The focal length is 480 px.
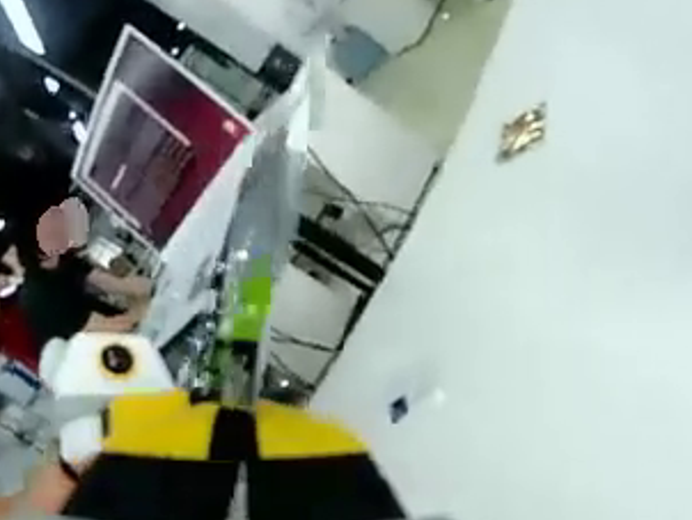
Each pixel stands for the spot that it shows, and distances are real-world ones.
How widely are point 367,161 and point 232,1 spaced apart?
2.858 metres

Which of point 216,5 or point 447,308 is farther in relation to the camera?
point 216,5

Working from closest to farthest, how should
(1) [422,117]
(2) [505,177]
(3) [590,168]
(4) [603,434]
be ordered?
(4) [603,434] → (3) [590,168] → (2) [505,177] → (1) [422,117]

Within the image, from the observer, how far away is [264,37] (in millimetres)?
4130

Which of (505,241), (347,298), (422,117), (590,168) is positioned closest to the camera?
(590,168)

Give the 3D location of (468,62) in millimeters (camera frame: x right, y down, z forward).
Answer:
(750, -1086, 2545)

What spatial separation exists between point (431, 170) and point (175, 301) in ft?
6.038

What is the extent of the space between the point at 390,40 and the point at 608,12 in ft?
11.413

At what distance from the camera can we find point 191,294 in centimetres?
52.4

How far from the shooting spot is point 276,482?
8.2 centimetres

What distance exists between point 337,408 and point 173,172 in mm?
422

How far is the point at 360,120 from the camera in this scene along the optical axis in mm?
2060

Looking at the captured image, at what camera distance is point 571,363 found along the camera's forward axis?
0.286 metres

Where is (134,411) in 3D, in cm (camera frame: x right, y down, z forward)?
(-7.9, 6.2, 16.9)

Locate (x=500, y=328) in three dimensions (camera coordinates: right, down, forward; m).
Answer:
(0.123, 0.055, 0.362)

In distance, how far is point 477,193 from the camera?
1.609ft

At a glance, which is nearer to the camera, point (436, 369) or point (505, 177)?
point (436, 369)

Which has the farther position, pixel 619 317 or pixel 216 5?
pixel 216 5

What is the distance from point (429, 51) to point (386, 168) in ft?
5.269

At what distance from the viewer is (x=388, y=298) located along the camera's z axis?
531 millimetres

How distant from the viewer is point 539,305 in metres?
0.340

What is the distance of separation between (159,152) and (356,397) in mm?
451

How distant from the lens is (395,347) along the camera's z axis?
467 mm
